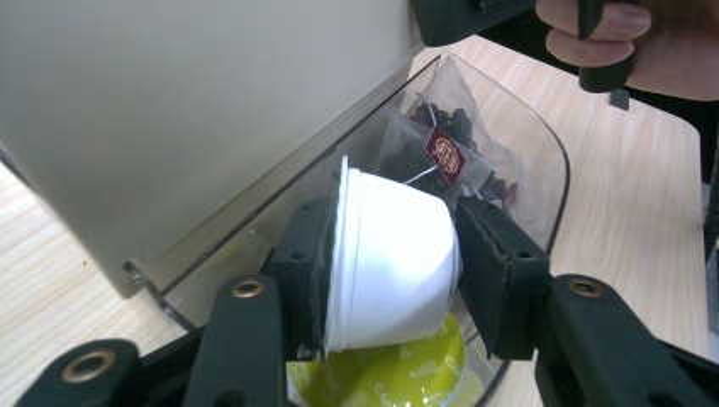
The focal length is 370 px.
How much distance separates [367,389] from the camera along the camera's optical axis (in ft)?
0.326

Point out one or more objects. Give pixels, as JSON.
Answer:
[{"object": "clear tray", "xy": [543, 148]}]

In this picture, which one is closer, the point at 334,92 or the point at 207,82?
the point at 207,82

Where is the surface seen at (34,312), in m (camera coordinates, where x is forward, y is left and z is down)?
(0.189, 0.168, 0.056)

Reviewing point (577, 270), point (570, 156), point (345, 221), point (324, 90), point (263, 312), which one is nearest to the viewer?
point (263, 312)

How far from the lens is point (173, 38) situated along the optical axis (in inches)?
2.52

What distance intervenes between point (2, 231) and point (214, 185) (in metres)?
0.217

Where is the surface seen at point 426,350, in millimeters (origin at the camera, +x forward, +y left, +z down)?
(107, -19, 43)

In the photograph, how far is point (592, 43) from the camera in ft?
0.590

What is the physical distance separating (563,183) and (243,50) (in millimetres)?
126

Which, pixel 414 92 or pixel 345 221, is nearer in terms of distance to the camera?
pixel 345 221

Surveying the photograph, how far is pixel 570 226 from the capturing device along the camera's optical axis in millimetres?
282

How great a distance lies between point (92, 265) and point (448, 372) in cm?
20.7

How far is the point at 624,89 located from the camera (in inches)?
17.69

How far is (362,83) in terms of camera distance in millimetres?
122

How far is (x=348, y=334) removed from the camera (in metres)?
0.080

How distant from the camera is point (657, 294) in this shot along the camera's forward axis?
25.1 centimetres

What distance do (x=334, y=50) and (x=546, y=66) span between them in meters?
0.434
